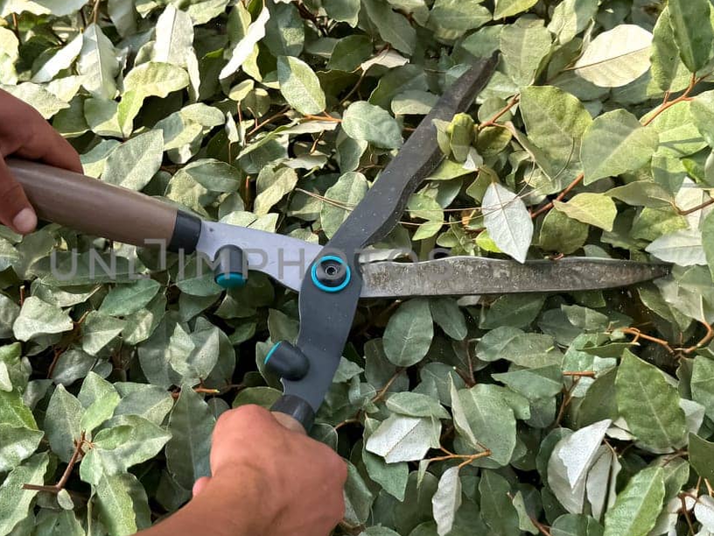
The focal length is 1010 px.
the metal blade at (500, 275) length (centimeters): 20.7
